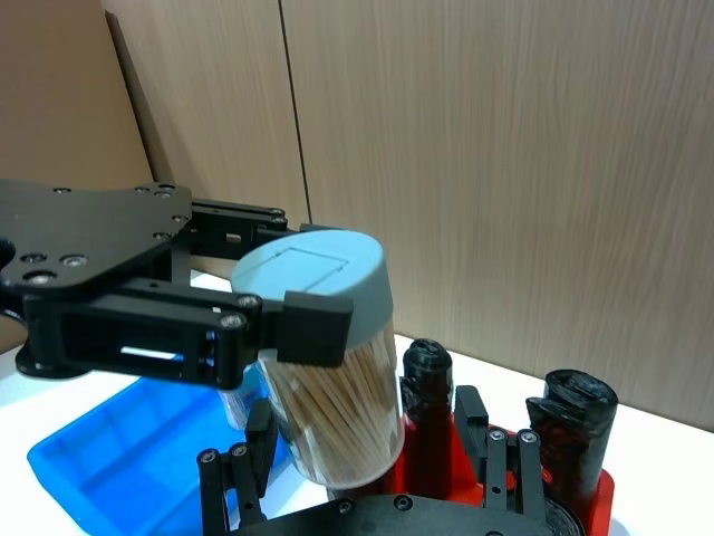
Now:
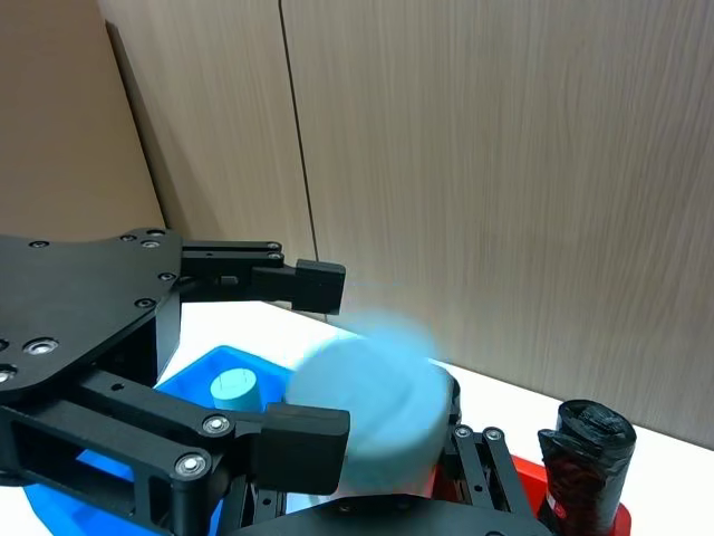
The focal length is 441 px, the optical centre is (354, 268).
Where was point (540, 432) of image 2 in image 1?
[528, 400]
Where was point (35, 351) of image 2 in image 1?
[69, 264]
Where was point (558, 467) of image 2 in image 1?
[545, 433]
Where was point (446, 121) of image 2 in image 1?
[441, 108]
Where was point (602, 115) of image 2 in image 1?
[591, 101]
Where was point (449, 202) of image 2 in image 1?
[443, 188]
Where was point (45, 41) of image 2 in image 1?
[46, 30]
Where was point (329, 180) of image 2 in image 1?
[326, 168]
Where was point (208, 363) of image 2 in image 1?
hidden
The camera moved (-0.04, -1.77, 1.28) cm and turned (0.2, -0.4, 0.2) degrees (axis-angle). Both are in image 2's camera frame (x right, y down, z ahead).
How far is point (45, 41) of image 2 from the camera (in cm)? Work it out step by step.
Same point in image 1: (46, 30)
Lens distortion: small
Corrected for the turn = (46, 30) rotated by (-0.2, 0.4, -0.2) degrees = (50, 34)
Disparity in y = 34 − 41 = -7 px, too small to triangulate
Estimated depth ≈ 66.1 cm
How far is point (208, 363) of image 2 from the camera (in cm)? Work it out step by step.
Same point in image 1: hidden, so can't triangulate
Estimated depth ≈ 54.8 cm
